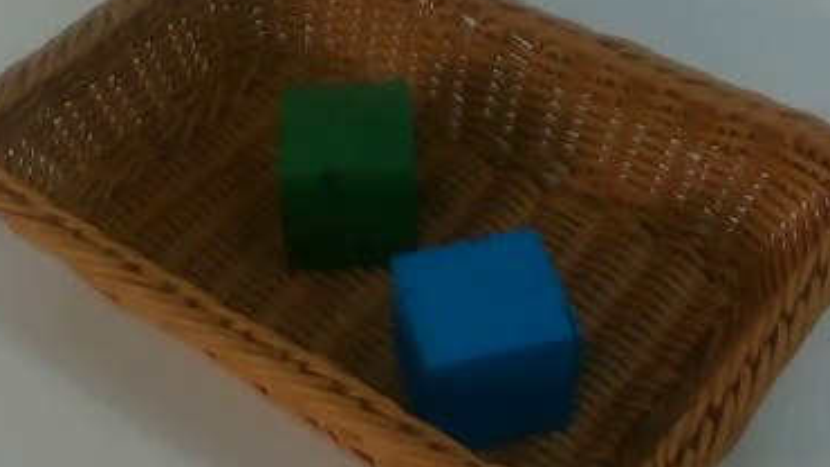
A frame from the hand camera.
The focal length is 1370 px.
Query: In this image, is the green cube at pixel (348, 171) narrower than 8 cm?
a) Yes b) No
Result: a) Yes
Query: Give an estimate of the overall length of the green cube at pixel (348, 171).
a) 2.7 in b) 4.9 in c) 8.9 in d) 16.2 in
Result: a) 2.7 in
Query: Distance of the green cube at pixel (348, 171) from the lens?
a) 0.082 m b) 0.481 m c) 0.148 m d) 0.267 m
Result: b) 0.481 m
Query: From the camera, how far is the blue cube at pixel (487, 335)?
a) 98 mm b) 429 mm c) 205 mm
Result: b) 429 mm
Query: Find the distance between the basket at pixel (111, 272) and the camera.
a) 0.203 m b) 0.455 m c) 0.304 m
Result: b) 0.455 m
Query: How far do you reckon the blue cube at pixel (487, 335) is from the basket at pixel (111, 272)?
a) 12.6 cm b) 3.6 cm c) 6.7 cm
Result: a) 12.6 cm
